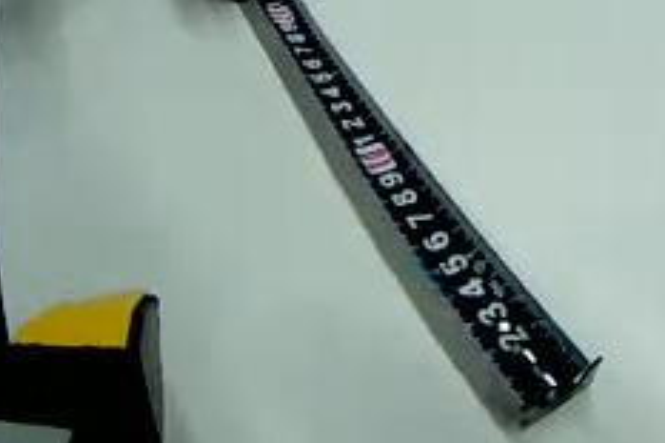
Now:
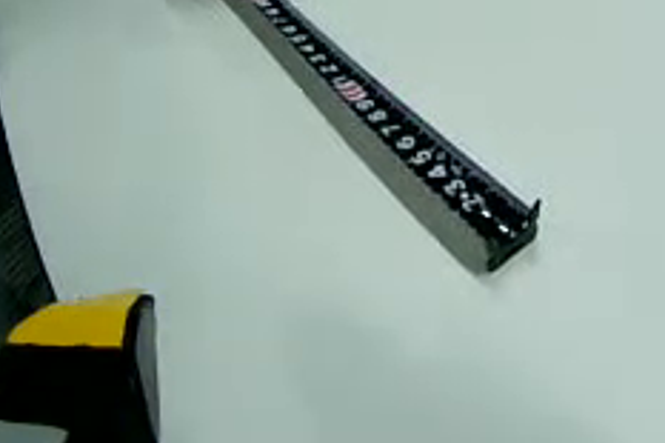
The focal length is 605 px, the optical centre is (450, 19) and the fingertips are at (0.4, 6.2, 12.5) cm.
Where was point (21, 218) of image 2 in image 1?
out of view
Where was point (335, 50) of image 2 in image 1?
[350, 78]
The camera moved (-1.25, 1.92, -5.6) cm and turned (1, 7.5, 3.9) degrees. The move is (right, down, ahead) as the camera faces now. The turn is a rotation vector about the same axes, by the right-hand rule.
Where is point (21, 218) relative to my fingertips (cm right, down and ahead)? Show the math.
In image 1: out of view, so can't triangulate
Estimated depth ≈ 25.0 cm
Right of the camera ≈ -22.9 cm
Down from the camera ≈ 10.6 cm
From the fingertips = (right, down, depth) - fingertips = (-22.9, 10.6, 25.0) - (0.4, 6.2, 12.5) = (-23.3, 4.4, 12.5) cm
If I closed now, would that point be between the fingertips? no
